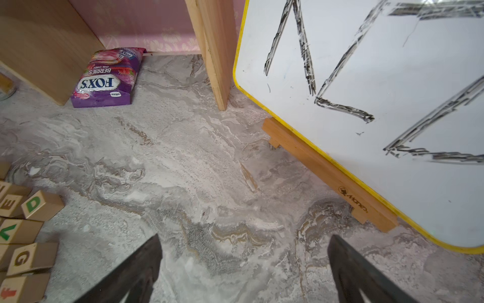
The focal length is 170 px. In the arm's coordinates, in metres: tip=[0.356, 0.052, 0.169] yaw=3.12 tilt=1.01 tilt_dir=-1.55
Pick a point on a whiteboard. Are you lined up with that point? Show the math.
Whiteboard: at (392, 117)
Spot straight below the gripper: (251, 254)
Error right in the picture ≈ 0.146 m
Error up in the picture ≈ 0.106 m
Picture right, in the arm's axes = (cos(yaw), sin(yaw)) = (cos(3.12), sin(3.12)) = (-1.000, 0.022)
Picture up, in the arm's axes = (-sin(yaw), cos(yaw)) = (-0.022, -1.000)
Move = error right · picture right + error up · picture up = 0.146 · (-1.000, 0.022) + 0.106 · (-0.022, -1.000) = (-0.148, -0.103) m
Target = tip + move = (0.356, 0.052) + (-0.148, -0.103) = (0.208, -0.051) m
Distance to move = √((-0.148)² + (-0.103)²) = 0.180 m
Lined up (within 0.02 m)? 0.180 ≥ 0.02, so no
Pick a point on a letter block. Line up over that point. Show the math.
Letter block: at (44, 204)
Spot straight below the gripper: (251, 254)
Error right in the picture ≈ -0.311 m
Error up in the picture ≈ 0.058 m
Picture right, in the arm's axes = (cos(yaw), sin(yaw)) = (cos(3.12), sin(3.12)) = (-1.000, 0.022)
Picture up, in the arm's axes = (-sin(yaw), cos(yaw)) = (-0.022, -1.000)
Move = error right · picture right + error up · picture up = -0.311 · (-1.000, 0.022) + 0.058 · (-0.022, -1.000) = (0.310, -0.065) m
Target = tip + move = (0.356, 0.052) + (0.310, -0.065) = (0.666, -0.013) m
Distance to move = √(0.310² + (-0.065)²) = 0.317 m
Lined up before moving (within 0.02 m)? 0.317 ≥ 0.02, so no
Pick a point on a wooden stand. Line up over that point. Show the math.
Wooden stand: at (368, 209)
Spot straight below the gripper: (251, 254)
Error right in the picture ≈ 0.135 m
Error up in the picture ≈ 0.040 m
Picture right, in the arm's axes = (cos(yaw), sin(yaw)) = (cos(3.12), sin(3.12)) = (-1.000, 0.022)
Picture up, in the arm's axes = (-sin(yaw), cos(yaw)) = (-0.022, -1.000)
Move = error right · picture right + error up · picture up = 0.135 · (-1.000, 0.022) + 0.040 · (-0.022, -1.000) = (-0.136, -0.037) m
Target = tip + move = (0.356, 0.052) + (-0.136, -0.037) = (0.220, 0.015) m
Distance to move = √((-0.136)² + (-0.037)²) = 0.141 m
Lined up before moving (within 0.02 m)? 0.141 ≥ 0.02, so no
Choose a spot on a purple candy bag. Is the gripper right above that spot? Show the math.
Purple candy bag: at (104, 85)
Spot straight below the gripper: (251, 254)
Error right in the picture ≈ -0.311 m
Error up in the picture ≈ 0.293 m
Picture right, in the arm's axes = (cos(yaw), sin(yaw)) = (cos(3.12), sin(3.12)) = (-1.000, 0.022)
Picture up, in the arm's axes = (-sin(yaw), cos(yaw)) = (-0.022, -1.000)
Move = error right · picture right + error up · picture up = -0.311 · (-1.000, 0.022) + 0.293 · (-0.022, -1.000) = (0.305, -0.300) m
Target = tip + move = (0.356, 0.052) + (0.305, -0.300) = (0.661, -0.248) m
Distance to move = √(0.305² + (-0.300)²) = 0.428 m
Lined up (within 0.02 m)? 0.428 ≥ 0.02, so no
